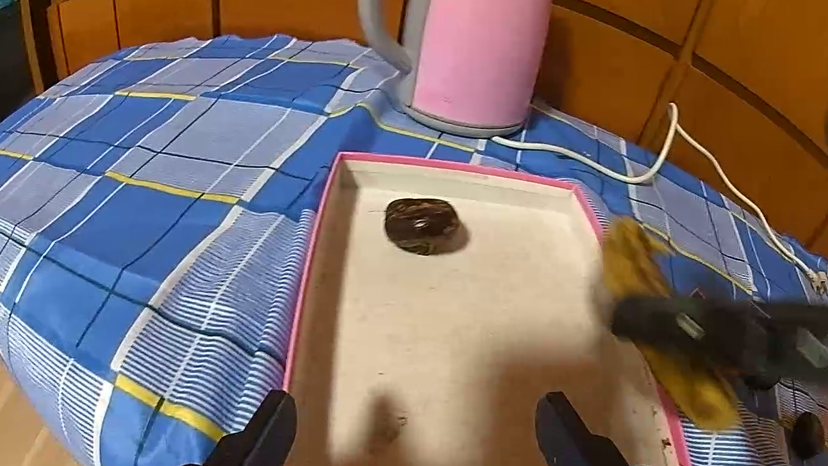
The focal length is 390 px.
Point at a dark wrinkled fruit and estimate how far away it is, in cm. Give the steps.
Position in the image: (419, 225)
Opposite edges: (384, 226), (459, 226)
Apparent span = 459 - 384 = 75 px
Actual span ~ 4.5 cm
Depth = focal length * actual span / apparent span = 390 * 4.5 / 75 = 23.4 cm
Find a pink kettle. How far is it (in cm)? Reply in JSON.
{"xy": [476, 19], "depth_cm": 27.8}
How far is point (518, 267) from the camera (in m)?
0.255
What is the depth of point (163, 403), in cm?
16.0
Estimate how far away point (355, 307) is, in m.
0.215
